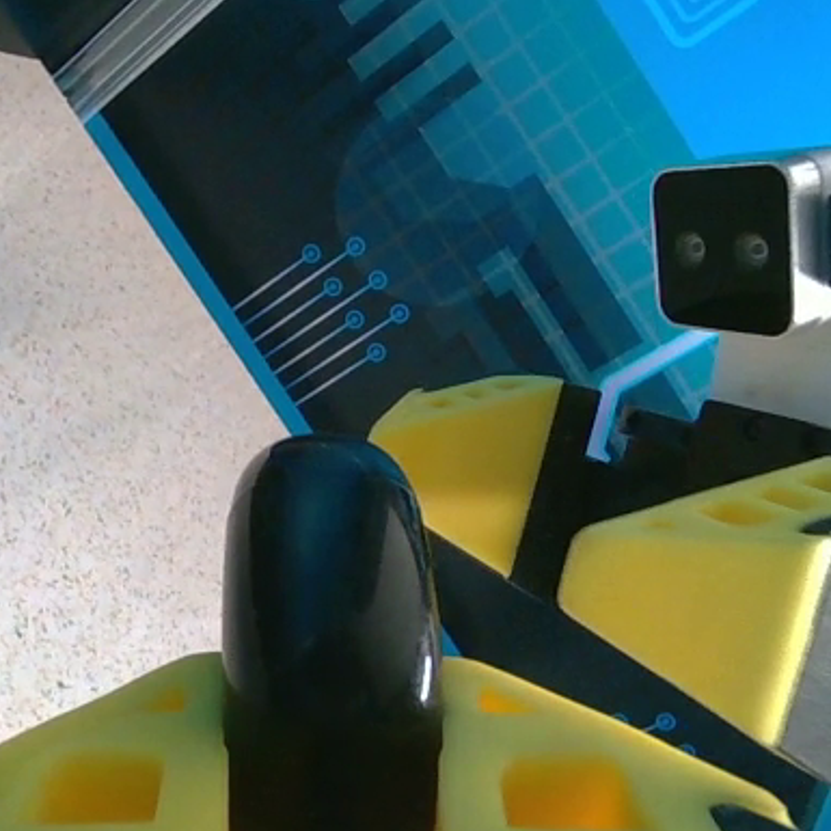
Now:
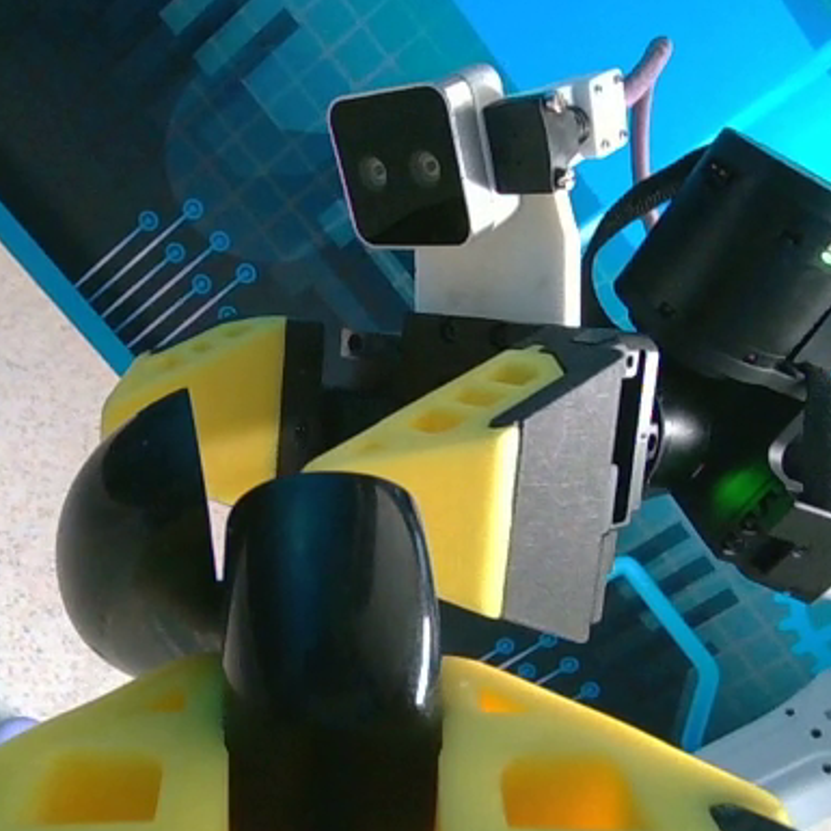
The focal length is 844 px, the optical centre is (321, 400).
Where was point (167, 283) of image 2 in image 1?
[321, 315]
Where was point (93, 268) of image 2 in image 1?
[253, 294]
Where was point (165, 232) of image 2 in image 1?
[325, 265]
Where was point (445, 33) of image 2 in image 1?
[627, 98]
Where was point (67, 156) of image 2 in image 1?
[243, 186]
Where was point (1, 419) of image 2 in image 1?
[164, 424]
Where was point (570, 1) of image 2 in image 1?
[760, 74]
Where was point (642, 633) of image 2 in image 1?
hidden
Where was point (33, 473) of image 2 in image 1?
[188, 478]
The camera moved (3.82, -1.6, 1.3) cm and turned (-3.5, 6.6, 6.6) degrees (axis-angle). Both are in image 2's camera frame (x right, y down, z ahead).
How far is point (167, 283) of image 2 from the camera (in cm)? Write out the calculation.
Same point in image 1: (321, 315)
Lens distortion: small
Corrected for the turn = (321, 315) rotated by (3.5, -6.6, -6.6) degrees = (210, 268)
Disparity in x = 210 - 167 = 43 px
Pixels from centre = 210 - 321 = -111 px
Depth = (focal length × move right - pixels from centre × move ahead) / disparity = (844 × 3.82 - (-111) × 1.3) / 43 = (3224.08 - (-144.3)) / 43 = 3368.38 / 43 = 78.3 cm
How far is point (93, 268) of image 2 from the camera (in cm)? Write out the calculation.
Same point in image 1: (253, 294)
Lens distortion: small
Corrected for the turn = (253, 294) rotated by (3.5, -6.6, -6.6) degrees = (138, 253)
Disparity in x = 138 - 93 = 45 px
Pixels from centre = 138 - 321 = -183 px
Depth = (focal length × move right - pixels from centre × move ahead) / disparity = (844 × 3.82 - (-183) × 1.3) / 45 = (3224.08 - (-237.9)) / 45 = 3461.98 / 45 = 76.9 cm
